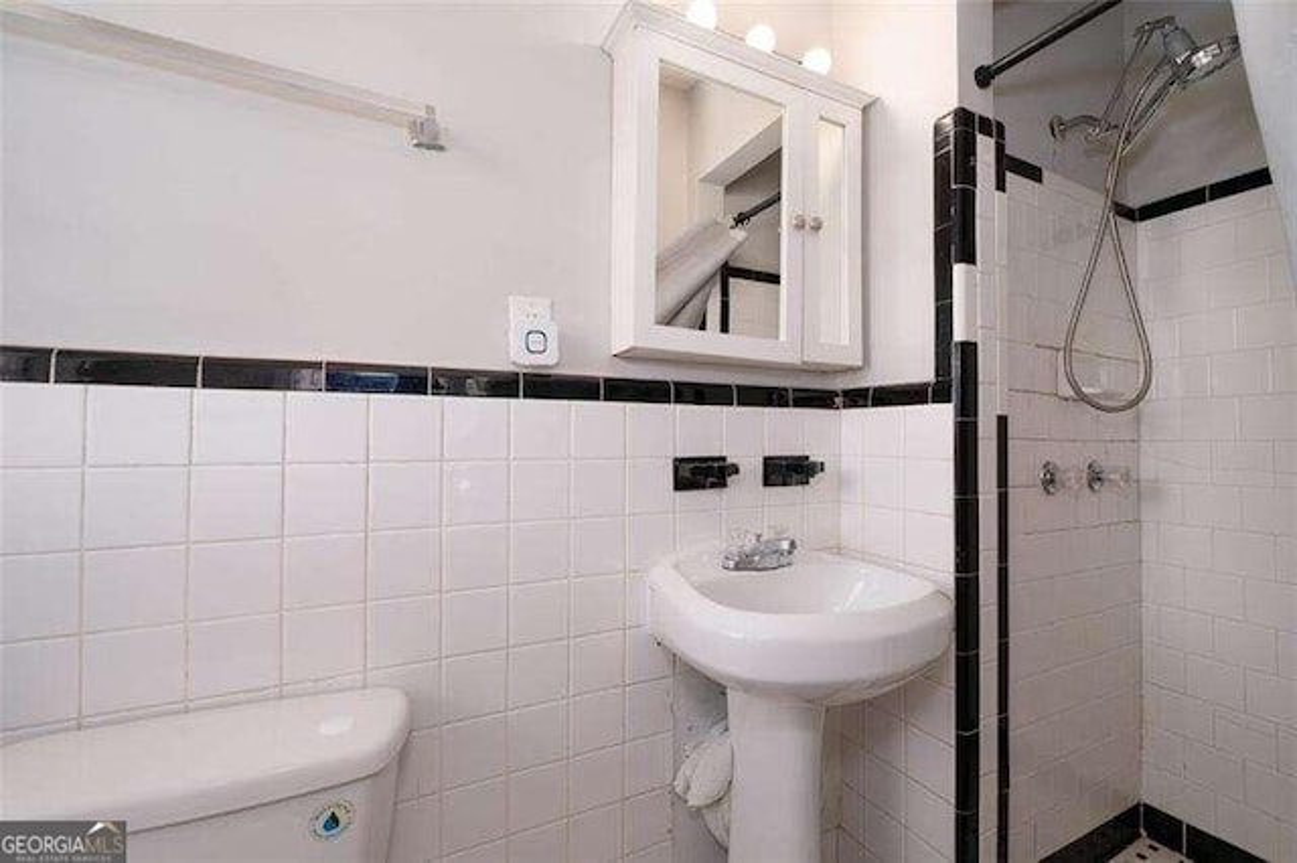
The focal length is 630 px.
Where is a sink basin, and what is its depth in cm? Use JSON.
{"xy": [799, 626], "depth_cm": 87.5}
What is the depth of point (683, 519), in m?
1.18
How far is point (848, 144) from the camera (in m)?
1.26
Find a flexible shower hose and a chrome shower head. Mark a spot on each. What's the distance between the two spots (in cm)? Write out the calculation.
Flexible shower hose: pixel (1123, 270), depth ≈ 136.6 cm
Chrome shower head: pixel (1196, 55), depth ≈ 119.4 cm
Offset in the image plane ≈ 36.1 cm
Depth offset = 136.6 - 119.4 = 17.2 cm
Total distance = √(offset in the image plane² + depth offset²) = √(36.1² + 17.2²) = 40.0 cm
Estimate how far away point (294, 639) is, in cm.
92.0
